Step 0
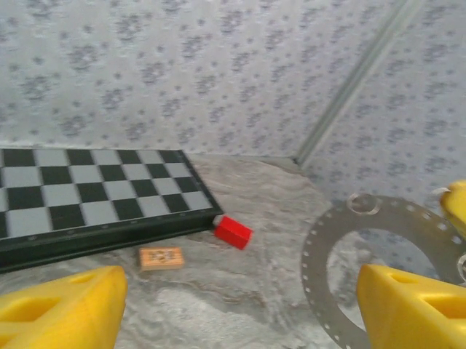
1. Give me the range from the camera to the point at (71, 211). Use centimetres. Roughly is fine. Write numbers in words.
Thirty-seven centimetres
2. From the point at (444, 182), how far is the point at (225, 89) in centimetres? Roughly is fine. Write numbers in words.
Fifty-five centimetres
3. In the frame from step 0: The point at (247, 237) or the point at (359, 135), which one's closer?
The point at (247, 237)
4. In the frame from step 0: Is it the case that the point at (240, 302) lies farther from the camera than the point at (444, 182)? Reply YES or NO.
NO
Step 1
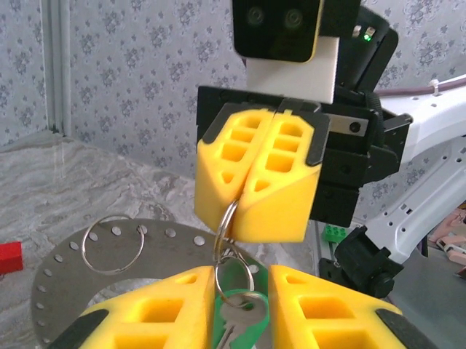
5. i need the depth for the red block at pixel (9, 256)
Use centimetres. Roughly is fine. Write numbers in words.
Thirty-eight centimetres
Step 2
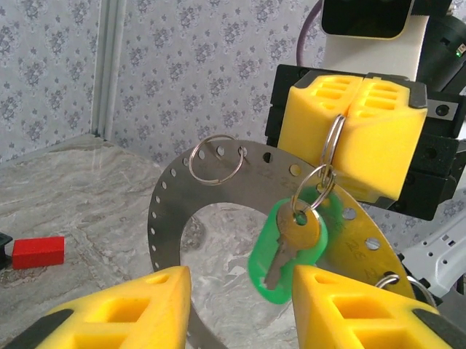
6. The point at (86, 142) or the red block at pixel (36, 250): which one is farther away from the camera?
The point at (86, 142)
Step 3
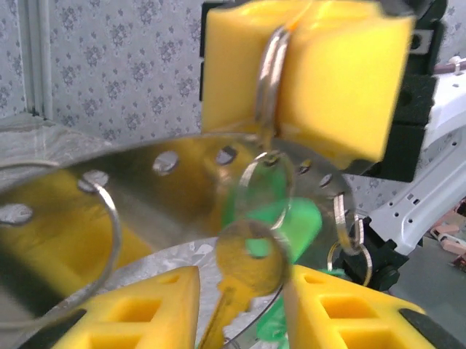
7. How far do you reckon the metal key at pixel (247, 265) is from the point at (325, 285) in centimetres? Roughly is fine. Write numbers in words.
Two centimetres
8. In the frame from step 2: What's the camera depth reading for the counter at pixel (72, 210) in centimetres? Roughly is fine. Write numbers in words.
Fifty-two centimetres
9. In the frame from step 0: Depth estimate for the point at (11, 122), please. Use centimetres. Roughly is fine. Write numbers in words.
Forty-six centimetres
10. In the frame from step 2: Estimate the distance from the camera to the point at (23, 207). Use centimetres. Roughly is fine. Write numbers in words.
Forty-nine centimetres
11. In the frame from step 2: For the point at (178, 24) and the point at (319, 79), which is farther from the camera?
The point at (178, 24)
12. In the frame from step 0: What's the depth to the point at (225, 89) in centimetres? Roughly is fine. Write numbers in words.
Sixty-three centimetres
